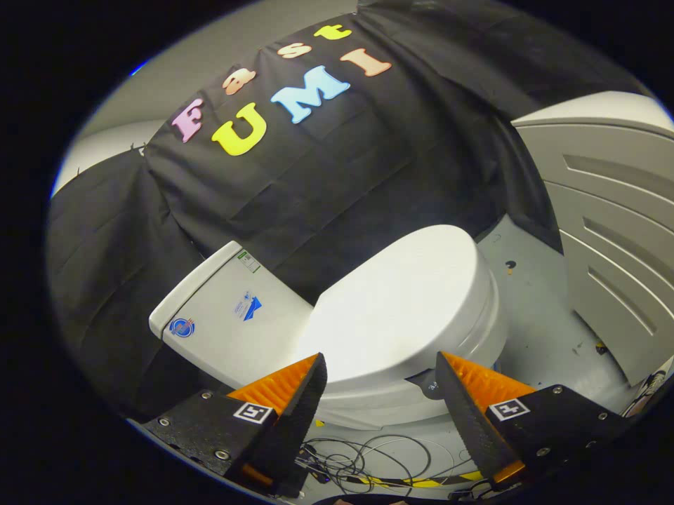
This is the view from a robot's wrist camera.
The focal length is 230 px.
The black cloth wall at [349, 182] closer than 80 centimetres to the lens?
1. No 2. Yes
1
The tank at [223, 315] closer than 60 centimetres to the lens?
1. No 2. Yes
2
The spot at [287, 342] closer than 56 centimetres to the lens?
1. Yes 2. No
1
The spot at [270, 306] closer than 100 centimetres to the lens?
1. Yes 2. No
1
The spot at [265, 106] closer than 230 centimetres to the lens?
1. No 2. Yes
2
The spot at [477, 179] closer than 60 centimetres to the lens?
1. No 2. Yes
1
